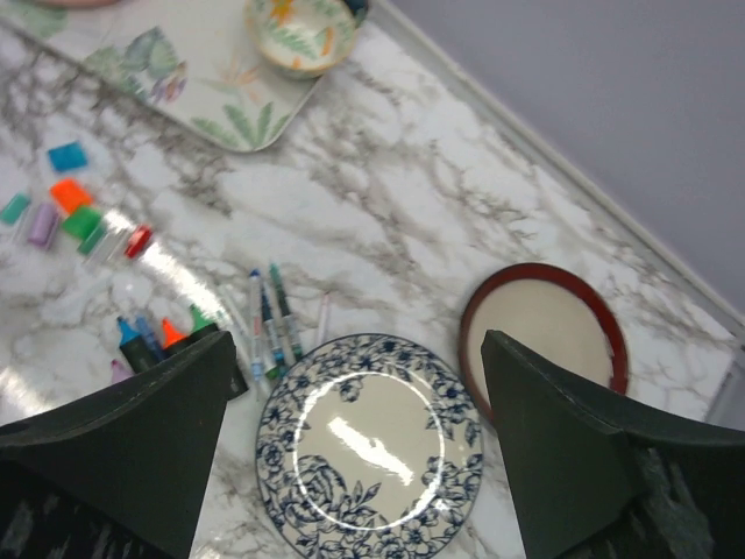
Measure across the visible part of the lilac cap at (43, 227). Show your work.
Real span ~ 4.2 cm
Edge pixels: (37, 245), (52, 203)
Span in the image = sqrt((52 - 37)**2 + (245 - 203)**2) = 45 px
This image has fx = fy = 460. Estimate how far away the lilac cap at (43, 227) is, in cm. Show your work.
Depth = focal length * real span / span in the image = 460 * 4.2 / 45 = 42.9 cm
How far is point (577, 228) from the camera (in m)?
0.574
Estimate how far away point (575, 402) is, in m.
0.086
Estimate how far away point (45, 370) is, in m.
0.409
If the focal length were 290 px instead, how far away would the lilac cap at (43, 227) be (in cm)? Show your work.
Depth = focal length * real span / span in the image = 290 * 4.2 / 45 = 27.1 cm
